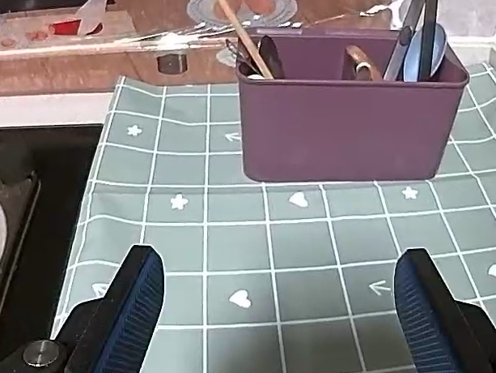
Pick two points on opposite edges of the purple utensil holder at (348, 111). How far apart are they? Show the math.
Real size: about 17.9 cm
Edge pixels: (240, 106), (459, 104)
Size in pixels = sqrt((459 - 240)^2 + (106 - 104)^2) = 219 px
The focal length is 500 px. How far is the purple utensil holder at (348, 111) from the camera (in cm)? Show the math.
Distance from the camera = focal length * real size / size in pixels = 500 * 17.9 / 219 = 40.9 cm
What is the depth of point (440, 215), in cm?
40.0
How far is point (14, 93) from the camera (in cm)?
53.2
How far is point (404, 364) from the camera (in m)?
0.284
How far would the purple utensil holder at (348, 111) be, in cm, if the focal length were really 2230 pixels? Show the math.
Distance from the camera = focal length * real size / size in pixels = 2230 * 17.9 / 219 = 182.3 cm
